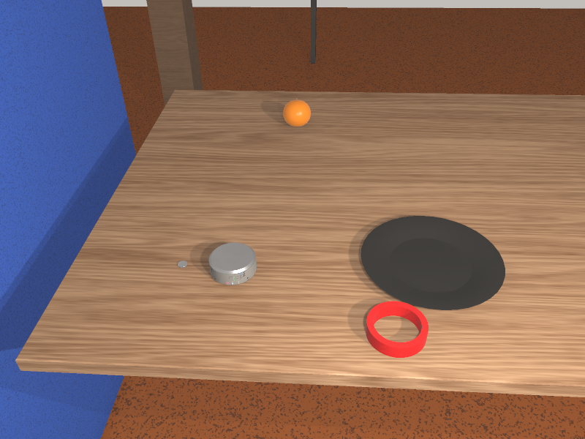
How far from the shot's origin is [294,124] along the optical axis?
54.80 inches

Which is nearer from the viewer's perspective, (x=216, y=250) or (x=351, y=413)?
(x=216, y=250)

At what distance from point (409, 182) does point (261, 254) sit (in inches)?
15.99

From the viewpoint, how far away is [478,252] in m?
0.987

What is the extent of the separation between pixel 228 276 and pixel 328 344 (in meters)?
0.216

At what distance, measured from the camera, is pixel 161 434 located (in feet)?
5.169

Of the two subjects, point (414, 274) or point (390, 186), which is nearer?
point (414, 274)

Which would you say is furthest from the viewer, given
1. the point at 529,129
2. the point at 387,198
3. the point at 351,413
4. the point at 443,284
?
the point at 351,413

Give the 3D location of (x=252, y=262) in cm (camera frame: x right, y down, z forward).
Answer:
(-7.1, 7.6, 94.1)

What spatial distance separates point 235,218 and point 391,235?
1.061 ft

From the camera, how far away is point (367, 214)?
1.105m

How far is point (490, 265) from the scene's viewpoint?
37.60 inches

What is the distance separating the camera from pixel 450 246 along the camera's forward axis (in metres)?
1.013

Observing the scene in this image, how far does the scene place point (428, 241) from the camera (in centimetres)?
102.4

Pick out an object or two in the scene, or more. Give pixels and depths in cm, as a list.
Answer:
- can [232, 263]: 93.6 cm

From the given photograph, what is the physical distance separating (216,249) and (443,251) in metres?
0.428

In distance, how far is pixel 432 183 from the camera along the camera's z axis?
119.4 cm

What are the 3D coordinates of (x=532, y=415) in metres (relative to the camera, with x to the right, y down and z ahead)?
(0.735, 0.598, 1.610)
